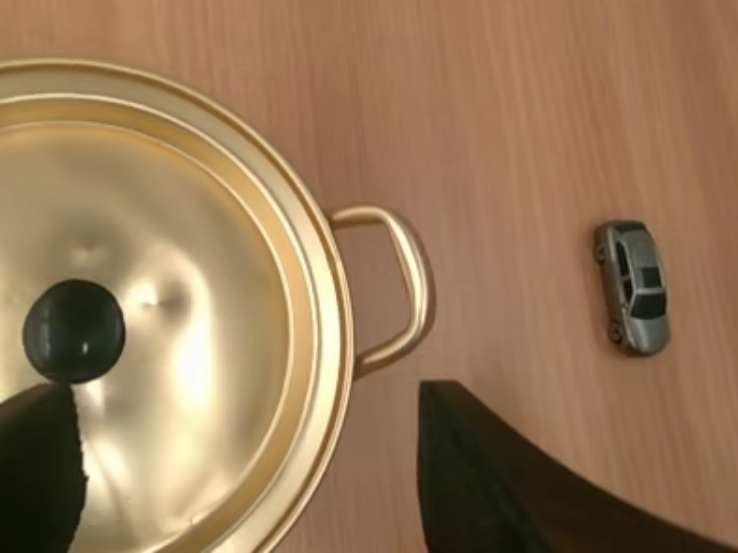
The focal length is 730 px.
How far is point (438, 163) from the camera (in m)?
0.35
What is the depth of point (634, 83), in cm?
40.6
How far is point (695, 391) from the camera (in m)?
0.36
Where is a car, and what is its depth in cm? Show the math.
Pixel: (623, 243)
Edges: (621, 221), (645, 353)
Size in the image = sqrt((645 - 621)**2 + (353 - 221)**2) = 134 px
Real size ~ 6.4 cm
Distance = focal length * real size / size in the image = 730 * 6.4 / 134 = 34.9 cm
